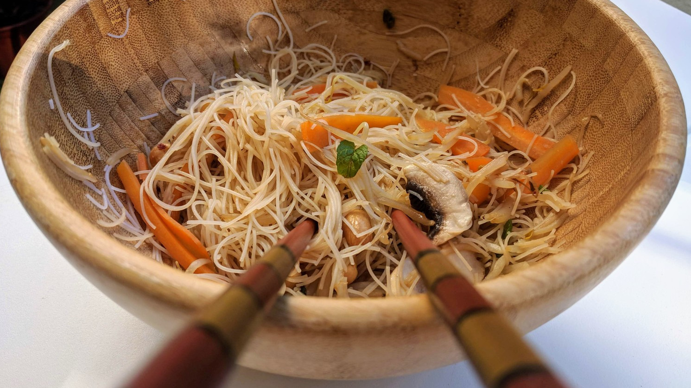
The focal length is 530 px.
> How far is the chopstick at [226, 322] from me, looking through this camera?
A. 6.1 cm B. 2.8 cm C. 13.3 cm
C
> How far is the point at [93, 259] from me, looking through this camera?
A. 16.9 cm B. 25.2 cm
A
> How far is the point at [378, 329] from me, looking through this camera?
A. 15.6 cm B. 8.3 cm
A
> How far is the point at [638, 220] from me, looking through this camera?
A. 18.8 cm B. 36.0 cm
A
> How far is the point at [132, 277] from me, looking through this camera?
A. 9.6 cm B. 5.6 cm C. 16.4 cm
C
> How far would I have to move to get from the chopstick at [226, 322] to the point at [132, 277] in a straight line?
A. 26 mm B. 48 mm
B
